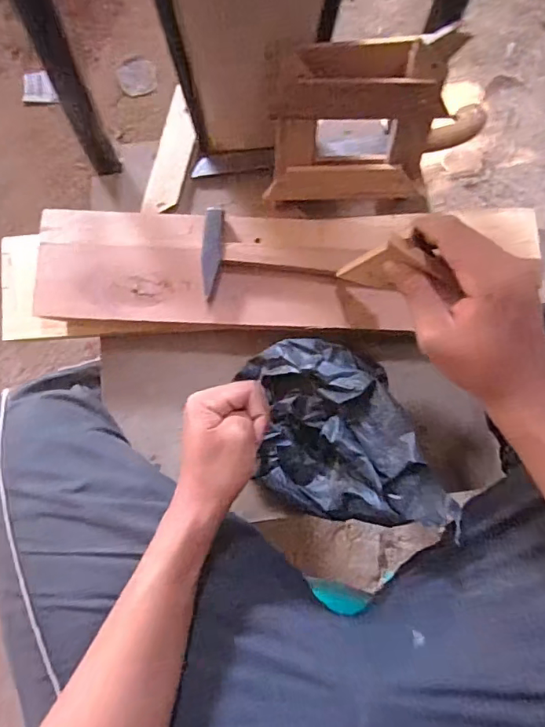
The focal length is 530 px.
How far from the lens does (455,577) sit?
1.407ft

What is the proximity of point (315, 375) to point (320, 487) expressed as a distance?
0.107 m

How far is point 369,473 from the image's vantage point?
0.462 m

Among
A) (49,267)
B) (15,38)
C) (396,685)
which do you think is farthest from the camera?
(15,38)

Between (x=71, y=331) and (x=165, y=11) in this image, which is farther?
(x=71, y=331)

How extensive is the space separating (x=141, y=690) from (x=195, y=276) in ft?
1.130

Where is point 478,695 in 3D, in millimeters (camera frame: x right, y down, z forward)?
(144, 233, 384)

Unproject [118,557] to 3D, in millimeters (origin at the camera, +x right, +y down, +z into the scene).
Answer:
(-130, 162, 445)

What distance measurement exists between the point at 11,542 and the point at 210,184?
40.6cm

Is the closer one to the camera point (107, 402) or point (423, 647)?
point (423, 647)

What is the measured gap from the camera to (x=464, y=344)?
34.3cm

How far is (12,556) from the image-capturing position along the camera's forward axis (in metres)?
0.428

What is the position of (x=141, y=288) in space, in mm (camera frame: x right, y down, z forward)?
(-129, -74, 515)

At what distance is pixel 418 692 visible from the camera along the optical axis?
0.392 metres

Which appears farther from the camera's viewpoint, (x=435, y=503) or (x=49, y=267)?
(x=49, y=267)

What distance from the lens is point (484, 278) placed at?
32.4cm

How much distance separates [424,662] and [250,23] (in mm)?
525

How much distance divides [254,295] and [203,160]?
0.183 meters

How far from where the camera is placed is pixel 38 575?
42.6 cm

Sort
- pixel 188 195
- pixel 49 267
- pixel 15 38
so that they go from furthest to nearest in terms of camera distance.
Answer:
1. pixel 15 38
2. pixel 188 195
3. pixel 49 267

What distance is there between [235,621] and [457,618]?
0.169 m

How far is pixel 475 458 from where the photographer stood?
1.736 ft

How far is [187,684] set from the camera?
40.7 cm
